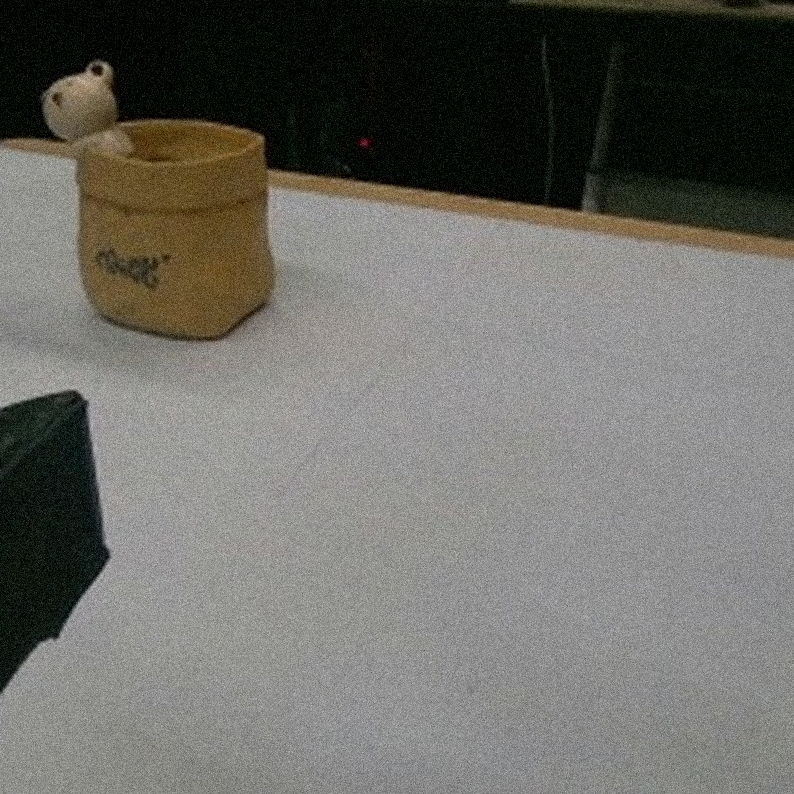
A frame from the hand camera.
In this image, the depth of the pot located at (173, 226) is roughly 0.282 m.
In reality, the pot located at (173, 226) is 0.077 m wide.
